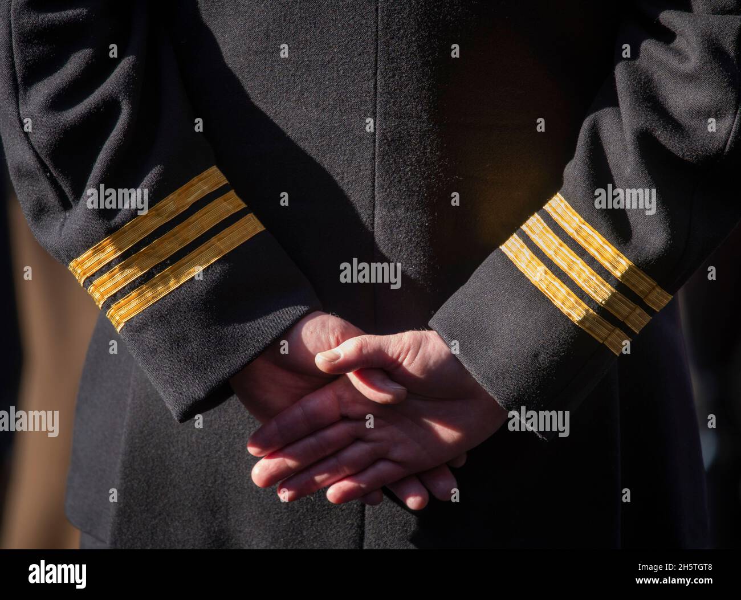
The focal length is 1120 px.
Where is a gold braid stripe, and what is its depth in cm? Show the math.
Location: (183, 270)
Endpoints: (110, 319), (257, 220)
Apparent span = sqrt((257 - 110)^2 + (319 - 220)^2) = 177 px
Actual span ≈ 12.8 cm
Distance = focal length * actual span / apparent span = 1120 * 12.8 / 177 = 81.0 cm
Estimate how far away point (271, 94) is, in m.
0.833
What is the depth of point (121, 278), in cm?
80.3
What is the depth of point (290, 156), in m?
0.837
